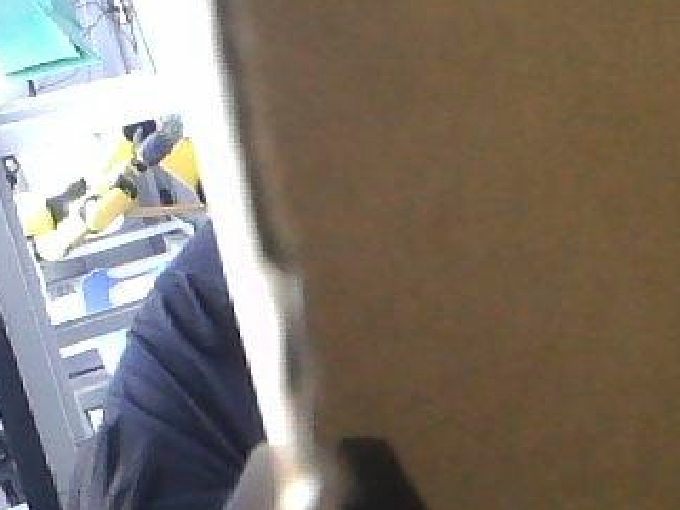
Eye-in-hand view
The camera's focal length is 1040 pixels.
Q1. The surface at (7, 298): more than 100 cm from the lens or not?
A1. Yes

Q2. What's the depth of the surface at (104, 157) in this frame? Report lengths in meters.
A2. 3.290 m

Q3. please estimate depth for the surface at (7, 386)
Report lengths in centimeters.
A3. 152.9 cm

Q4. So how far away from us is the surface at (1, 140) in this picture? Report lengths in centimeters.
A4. 147.9 cm

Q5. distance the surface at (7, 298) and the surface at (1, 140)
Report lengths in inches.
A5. 8.9 in

